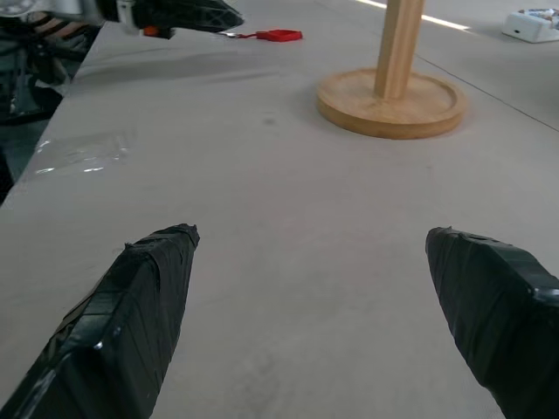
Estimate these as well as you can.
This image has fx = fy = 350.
- the surface at (75, 173) distance to camera (inches): 9.3
- nearest pick (the surface at (80, 86), the surface at (235, 181)): surface at (235, 181)
- distance camera to the surface at (227, 205) (inches): 8.1
- camera range to the surface at (514, 327) (inches): 2.5
- the surface at (235, 181) to the surface at (89, 100) straight line (inches): 8.1
- the surface at (336, 123) distance from viewpoint (inches): 11.0
